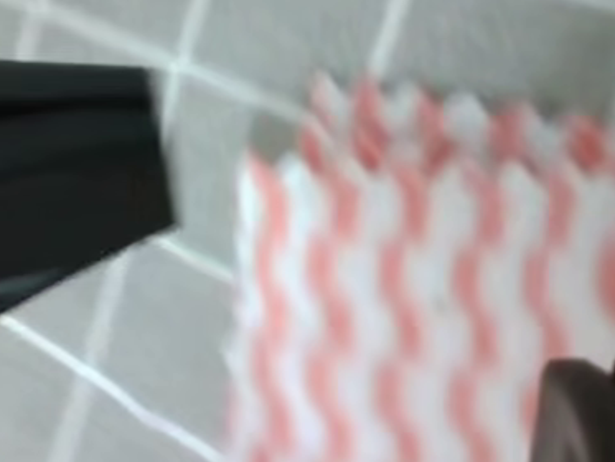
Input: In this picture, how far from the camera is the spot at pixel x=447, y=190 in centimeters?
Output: 19.6 cm
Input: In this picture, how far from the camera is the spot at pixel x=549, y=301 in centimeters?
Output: 18.8 cm
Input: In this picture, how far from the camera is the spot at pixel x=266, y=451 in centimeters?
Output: 21.7 cm
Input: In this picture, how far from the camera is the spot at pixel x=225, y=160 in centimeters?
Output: 22.2 cm
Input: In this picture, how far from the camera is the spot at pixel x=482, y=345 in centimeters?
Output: 19.4 cm
